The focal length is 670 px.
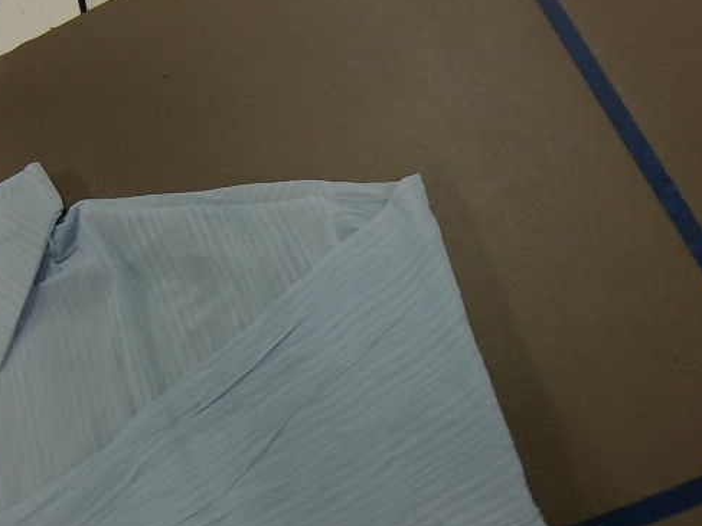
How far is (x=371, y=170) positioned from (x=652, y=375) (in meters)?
0.169

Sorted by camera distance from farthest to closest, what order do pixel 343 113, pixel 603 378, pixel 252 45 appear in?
1. pixel 252 45
2. pixel 343 113
3. pixel 603 378

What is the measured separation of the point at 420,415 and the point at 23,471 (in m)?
0.213

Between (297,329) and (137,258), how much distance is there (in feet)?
0.343

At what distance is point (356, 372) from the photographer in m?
0.321

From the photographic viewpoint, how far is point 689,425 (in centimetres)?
28.5

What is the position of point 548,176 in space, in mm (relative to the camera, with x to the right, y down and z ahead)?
(98, -43, 337)

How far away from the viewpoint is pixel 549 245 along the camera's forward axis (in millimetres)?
325

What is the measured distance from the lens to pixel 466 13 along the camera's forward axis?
381 mm

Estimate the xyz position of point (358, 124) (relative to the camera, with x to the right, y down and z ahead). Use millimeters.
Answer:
(4, -76, 372)

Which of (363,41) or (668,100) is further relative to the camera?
(363,41)

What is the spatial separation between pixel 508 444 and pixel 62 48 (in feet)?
1.219

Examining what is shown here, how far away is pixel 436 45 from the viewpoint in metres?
0.378

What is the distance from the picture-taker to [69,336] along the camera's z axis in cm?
36.5

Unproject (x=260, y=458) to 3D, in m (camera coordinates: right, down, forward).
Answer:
(-0.044, 0.095, 0.317)

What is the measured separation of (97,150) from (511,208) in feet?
0.814

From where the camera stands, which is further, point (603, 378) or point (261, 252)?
point (261, 252)

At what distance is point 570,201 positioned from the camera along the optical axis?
0.330 meters

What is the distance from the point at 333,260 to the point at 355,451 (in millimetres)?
97

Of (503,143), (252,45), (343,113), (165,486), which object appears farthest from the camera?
(252,45)

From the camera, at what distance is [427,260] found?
0.324m

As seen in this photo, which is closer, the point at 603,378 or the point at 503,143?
the point at 603,378

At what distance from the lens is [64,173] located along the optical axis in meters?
0.404
